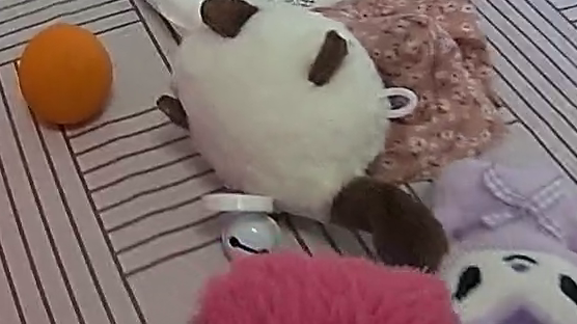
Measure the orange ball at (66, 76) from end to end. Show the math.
Actual size ≈ 4.2 cm
Edges: (43, 30), (88, 120)
Apparent size = sqrt((88 - 43)^2 + (120 - 30)^2) = 101 px
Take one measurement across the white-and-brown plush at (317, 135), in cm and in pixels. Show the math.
Actual size ≈ 6.3 cm
Edges: (283, 210), (360, 45)
Apparent size = sqrt((360 - 283)^2 + (210 - 45)^2) = 182 px
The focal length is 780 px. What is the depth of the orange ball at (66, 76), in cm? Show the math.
Distance = focal length * actual size / apparent size = 780 * 4.2 / 101 = 32.4 cm
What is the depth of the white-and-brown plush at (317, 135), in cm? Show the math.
Distance = focal length * actual size / apparent size = 780 * 6.3 / 182 = 27.0 cm
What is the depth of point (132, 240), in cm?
28.6
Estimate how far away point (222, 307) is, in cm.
14.6
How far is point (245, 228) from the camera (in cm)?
27.1
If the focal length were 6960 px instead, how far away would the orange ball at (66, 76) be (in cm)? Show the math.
Distance = focal length * actual size / apparent size = 6960 * 4.2 / 101 = 289.4 cm
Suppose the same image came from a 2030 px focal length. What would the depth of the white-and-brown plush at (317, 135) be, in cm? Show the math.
Distance = focal length * actual size / apparent size = 2030 * 6.3 / 182 = 70.3 cm
